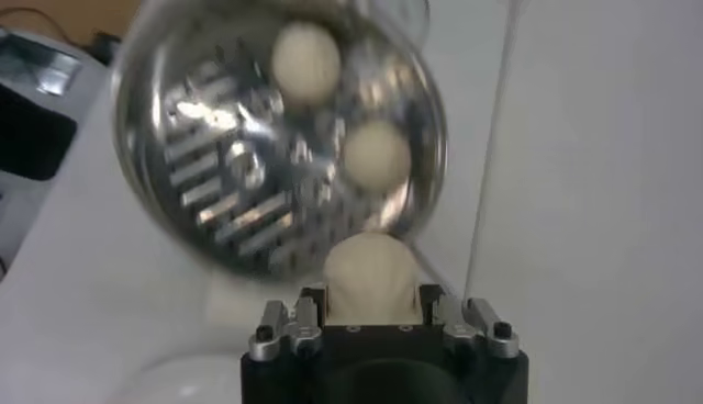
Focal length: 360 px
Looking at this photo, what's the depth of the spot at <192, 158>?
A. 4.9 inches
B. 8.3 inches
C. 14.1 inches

C

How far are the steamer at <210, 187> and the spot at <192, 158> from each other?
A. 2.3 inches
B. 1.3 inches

B

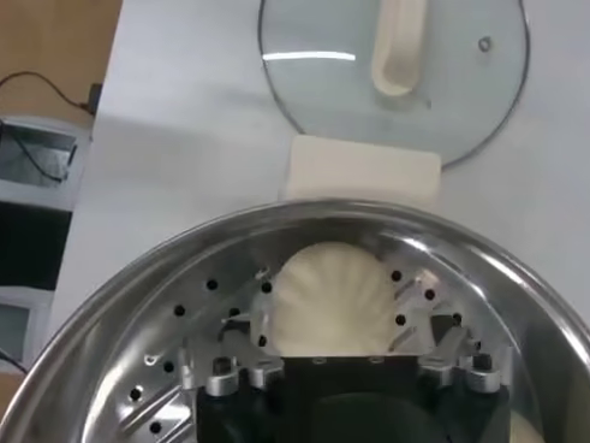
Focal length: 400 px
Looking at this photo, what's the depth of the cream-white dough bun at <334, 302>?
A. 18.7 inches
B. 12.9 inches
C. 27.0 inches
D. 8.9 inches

D

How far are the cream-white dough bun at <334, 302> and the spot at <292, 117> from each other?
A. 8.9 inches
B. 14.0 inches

A

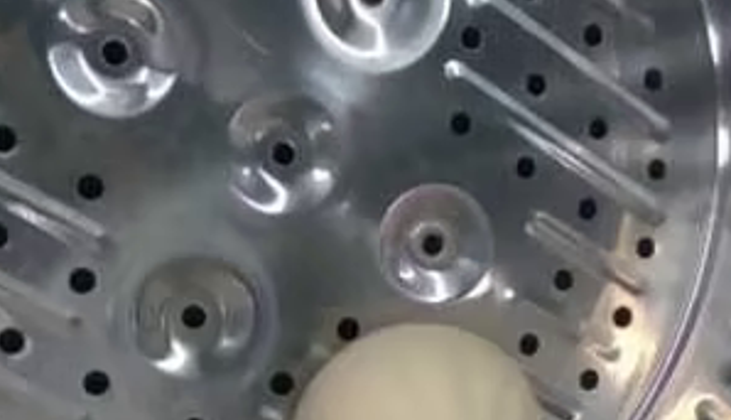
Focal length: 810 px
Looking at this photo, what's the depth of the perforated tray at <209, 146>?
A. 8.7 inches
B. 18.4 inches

A

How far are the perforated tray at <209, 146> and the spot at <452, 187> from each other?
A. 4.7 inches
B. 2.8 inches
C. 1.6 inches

B

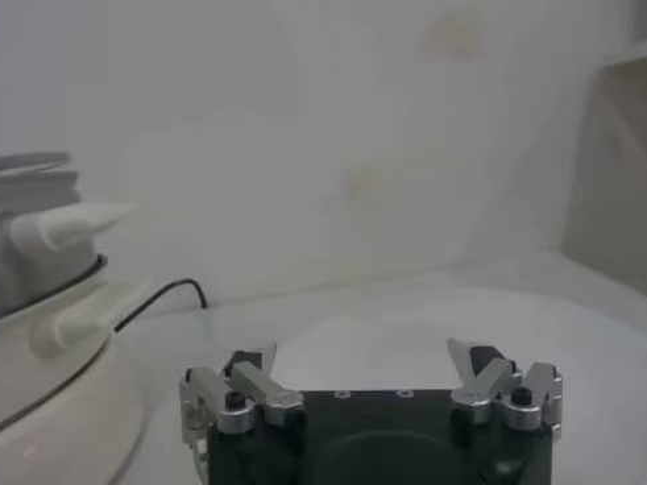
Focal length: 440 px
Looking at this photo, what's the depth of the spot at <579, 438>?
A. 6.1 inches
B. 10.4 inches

B

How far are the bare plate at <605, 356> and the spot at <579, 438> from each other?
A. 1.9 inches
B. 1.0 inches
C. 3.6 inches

C

